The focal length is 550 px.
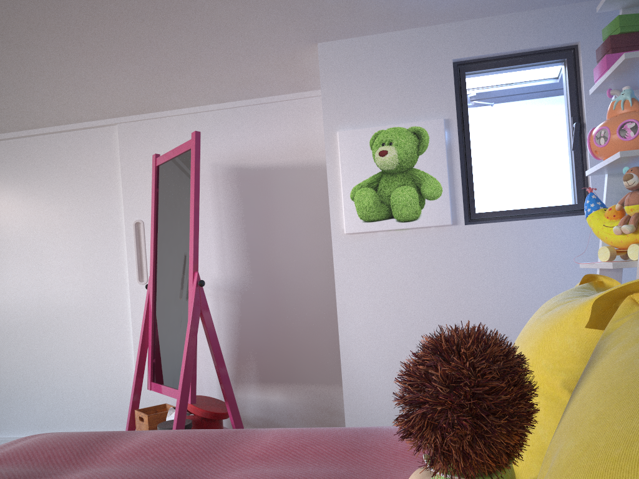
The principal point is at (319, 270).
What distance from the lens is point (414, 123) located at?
7.57 ft

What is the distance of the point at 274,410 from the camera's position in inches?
112

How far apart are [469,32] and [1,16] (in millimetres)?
1877

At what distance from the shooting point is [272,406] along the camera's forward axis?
284 centimetres

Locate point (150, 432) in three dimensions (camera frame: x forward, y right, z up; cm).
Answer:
(148, -45, -44)

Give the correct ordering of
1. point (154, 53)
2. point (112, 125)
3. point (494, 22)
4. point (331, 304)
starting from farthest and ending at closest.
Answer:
point (112, 125), point (331, 304), point (154, 53), point (494, 22)

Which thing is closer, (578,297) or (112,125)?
(578,297)

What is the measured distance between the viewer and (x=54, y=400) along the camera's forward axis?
122 inches

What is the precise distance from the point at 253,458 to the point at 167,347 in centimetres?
141

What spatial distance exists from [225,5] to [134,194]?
1206mm

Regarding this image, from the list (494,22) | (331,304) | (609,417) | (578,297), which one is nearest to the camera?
(609,417)

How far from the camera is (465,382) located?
0.61 meters

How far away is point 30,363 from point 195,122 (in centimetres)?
165

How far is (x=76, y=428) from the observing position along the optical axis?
121 inches

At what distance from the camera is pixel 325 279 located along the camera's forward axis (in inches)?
109

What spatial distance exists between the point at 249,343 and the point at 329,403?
512 millimetres

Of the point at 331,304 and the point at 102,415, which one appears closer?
the point at 331,304

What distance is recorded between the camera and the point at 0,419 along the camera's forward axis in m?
3.17

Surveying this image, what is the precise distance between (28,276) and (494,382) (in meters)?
3.13

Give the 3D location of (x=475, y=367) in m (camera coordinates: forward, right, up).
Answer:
(0.61, 0.17, -0.11)

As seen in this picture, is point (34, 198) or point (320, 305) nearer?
point (320, 305)

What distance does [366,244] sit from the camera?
7.77 ft

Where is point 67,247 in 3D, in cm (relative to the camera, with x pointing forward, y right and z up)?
(308, -141, 12)
